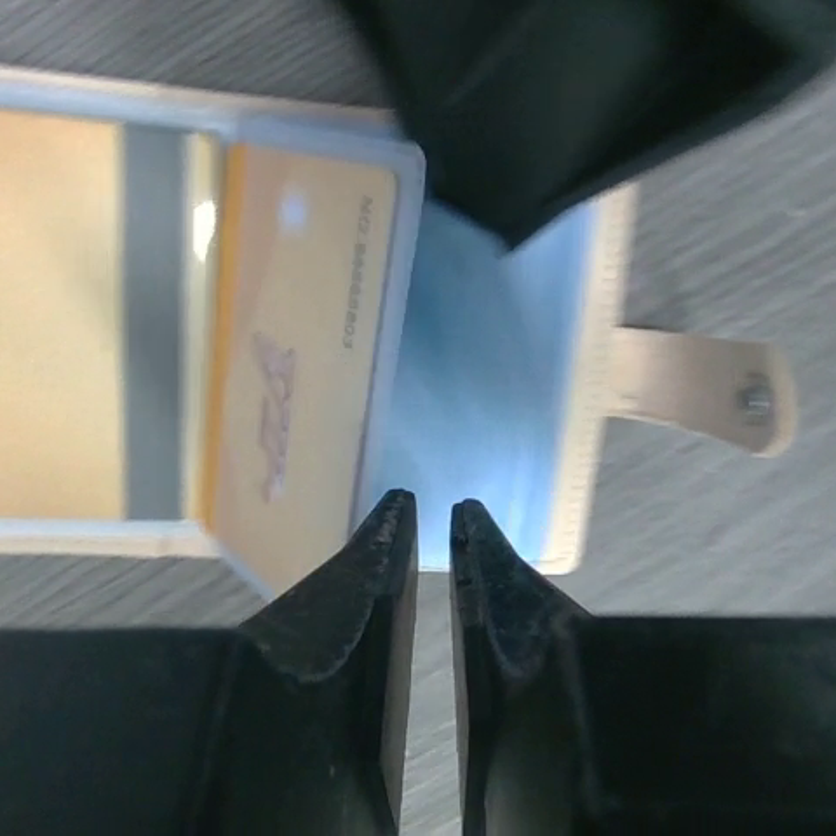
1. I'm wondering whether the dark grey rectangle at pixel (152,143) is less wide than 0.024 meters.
Yes.
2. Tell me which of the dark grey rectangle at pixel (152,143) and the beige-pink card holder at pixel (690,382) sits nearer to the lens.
The dark grey rectangle.
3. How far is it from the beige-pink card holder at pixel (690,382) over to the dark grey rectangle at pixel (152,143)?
12.6 centimeters.
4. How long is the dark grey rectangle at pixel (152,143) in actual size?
8.4 centimeters.
